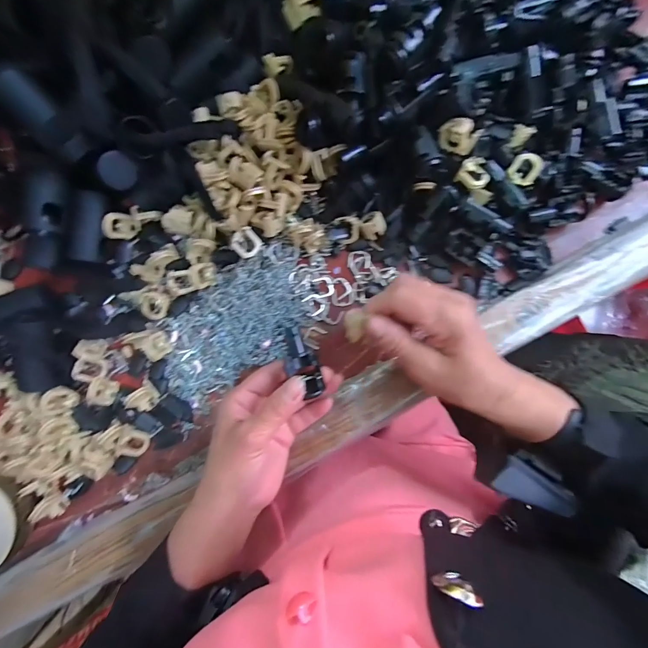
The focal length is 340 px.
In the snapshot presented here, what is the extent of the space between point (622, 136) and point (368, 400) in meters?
0.327

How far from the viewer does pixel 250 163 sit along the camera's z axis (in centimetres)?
29.6

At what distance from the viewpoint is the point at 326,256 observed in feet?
1.057

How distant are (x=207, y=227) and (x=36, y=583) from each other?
32.4 cm

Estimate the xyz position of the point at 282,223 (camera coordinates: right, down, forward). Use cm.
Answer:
(-3.8, -9.1, 30.4)

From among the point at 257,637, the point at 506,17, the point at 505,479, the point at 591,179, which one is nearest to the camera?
the point at 257,637

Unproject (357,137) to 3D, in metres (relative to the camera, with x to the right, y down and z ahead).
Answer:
(0.027, -0.153, 0.277)

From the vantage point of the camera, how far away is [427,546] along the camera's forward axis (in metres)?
0.196

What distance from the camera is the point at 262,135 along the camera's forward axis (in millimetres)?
287

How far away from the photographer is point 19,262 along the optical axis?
1.046ft

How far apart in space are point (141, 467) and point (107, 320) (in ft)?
0.453

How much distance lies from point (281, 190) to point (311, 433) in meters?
0.216

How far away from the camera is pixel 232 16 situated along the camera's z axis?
27.1 centimetres

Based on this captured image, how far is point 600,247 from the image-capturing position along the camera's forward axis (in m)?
0.321

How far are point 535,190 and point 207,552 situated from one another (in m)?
0.390

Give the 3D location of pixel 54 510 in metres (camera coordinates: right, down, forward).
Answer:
(-0.236, 0.164, 0.296)

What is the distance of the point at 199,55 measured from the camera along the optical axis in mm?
286

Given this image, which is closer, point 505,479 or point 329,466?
point 505,479

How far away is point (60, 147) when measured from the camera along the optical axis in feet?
0.815

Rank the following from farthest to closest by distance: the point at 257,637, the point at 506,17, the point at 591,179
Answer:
the point at 591,179, the point at 506,17, the point at 257,637

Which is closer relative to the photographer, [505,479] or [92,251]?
[505,479]

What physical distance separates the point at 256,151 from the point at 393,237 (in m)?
0.146

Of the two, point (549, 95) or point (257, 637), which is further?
point (549, 95)
